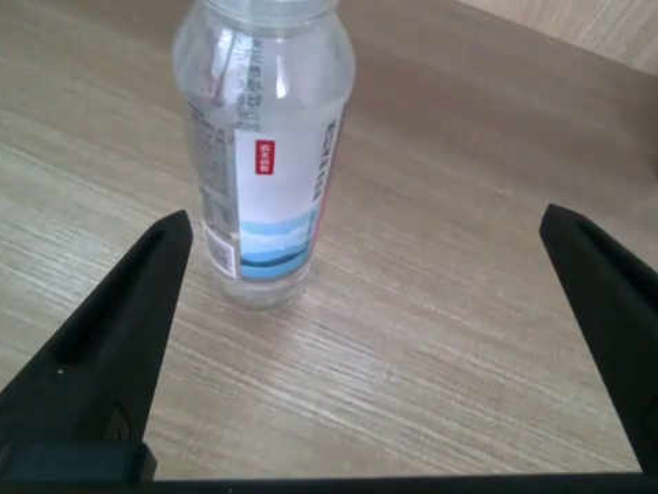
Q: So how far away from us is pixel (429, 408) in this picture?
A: The depth is 0.234 m.
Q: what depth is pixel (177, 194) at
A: Its depth is about 0.275 m.
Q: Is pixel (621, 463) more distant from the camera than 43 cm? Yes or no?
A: No.
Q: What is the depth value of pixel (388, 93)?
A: 0.342 m.
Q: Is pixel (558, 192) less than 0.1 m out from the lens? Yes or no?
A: No.
